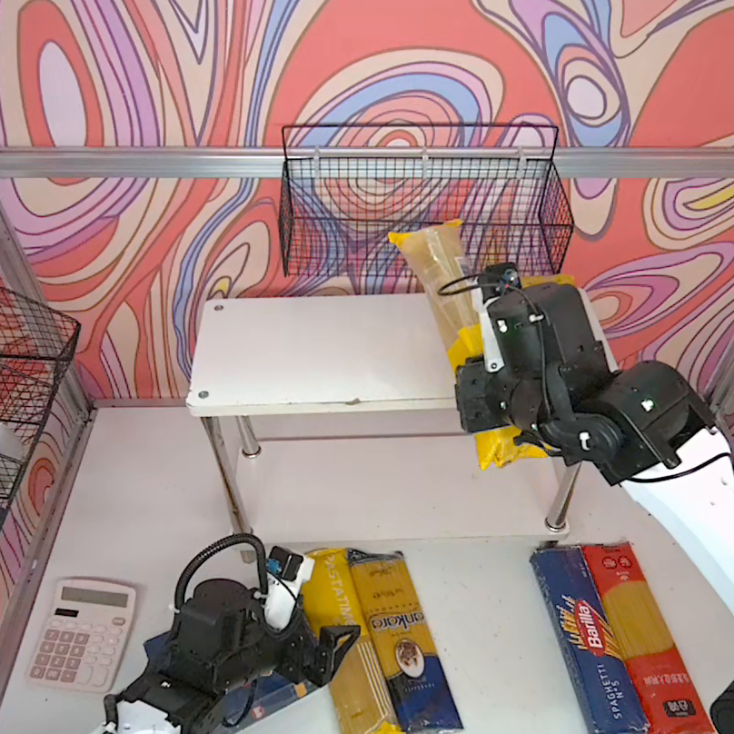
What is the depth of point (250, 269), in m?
1.067
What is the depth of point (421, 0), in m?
0.807
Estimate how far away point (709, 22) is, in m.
0.821
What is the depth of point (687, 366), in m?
1.246
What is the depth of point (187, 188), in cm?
97.6
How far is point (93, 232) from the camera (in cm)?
101.0
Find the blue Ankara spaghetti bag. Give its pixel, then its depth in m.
(421, 700), 0.861 m
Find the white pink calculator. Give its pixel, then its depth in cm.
(82, 647), 90.4 cm
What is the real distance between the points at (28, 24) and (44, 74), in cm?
5.5
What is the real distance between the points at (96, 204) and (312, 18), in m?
0.405
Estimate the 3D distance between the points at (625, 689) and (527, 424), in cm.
50.3
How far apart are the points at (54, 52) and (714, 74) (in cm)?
83.8
